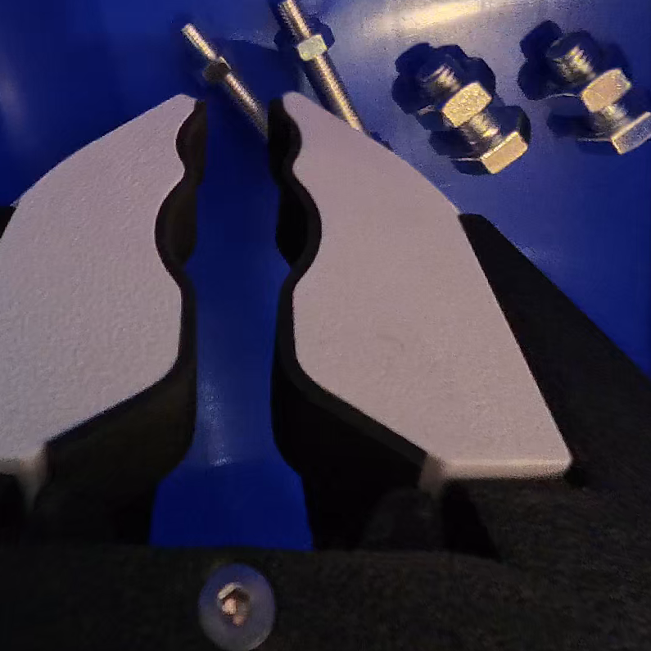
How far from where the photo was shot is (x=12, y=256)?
82 millimetres

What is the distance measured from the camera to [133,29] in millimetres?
134

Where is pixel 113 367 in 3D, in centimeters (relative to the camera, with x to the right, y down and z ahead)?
(-2.3, 0.4, 7.3)

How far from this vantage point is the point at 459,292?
3.44 inches

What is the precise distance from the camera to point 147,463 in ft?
0.252

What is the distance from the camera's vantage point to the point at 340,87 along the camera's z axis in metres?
0.142

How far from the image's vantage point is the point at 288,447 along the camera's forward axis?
8.4 centimetres

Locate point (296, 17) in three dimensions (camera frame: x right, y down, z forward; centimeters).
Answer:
(-0.6, -6.6, 13.1)

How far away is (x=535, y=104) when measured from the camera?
0.518ft

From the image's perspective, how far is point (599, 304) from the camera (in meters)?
0.194

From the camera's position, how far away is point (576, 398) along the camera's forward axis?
0.079 metres
